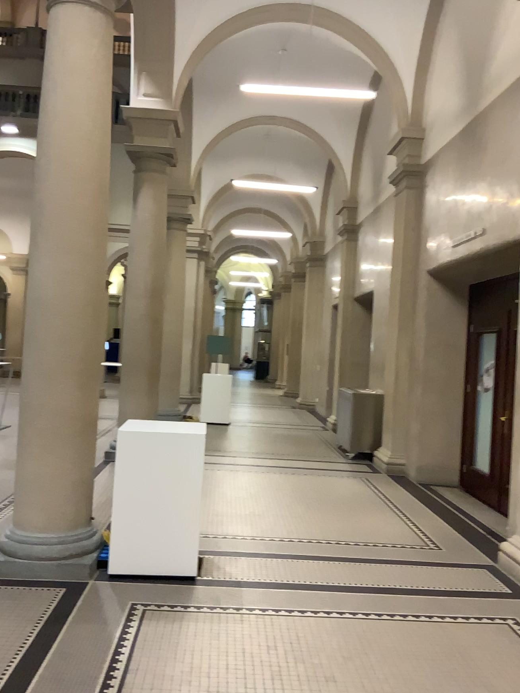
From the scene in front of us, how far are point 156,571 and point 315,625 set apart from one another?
3.89 feet

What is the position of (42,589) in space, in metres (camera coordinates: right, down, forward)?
(-1.37, 1.53, 4.05)

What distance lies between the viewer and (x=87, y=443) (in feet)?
15.0

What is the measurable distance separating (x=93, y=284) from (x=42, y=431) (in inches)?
42.2

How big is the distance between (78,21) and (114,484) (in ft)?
10.4

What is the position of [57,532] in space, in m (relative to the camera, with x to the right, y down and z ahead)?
(-1.39, 1.29, 4.43)

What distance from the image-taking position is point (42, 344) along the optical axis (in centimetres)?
432

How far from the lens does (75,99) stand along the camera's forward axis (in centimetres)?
438

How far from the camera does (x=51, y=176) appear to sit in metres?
4.39

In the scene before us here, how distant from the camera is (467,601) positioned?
426cm

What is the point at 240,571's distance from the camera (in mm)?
4506

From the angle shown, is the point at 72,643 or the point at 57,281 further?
the point at 57,281

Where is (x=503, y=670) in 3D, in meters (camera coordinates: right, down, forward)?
(1.27, 1.69, 3.35)

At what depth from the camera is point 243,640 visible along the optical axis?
350 cm

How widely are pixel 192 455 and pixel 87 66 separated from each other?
2769 millimetres

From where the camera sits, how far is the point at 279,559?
479 centimetres

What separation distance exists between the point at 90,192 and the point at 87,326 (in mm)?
941

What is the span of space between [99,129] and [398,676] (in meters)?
3.84

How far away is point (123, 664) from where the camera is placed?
318 cm
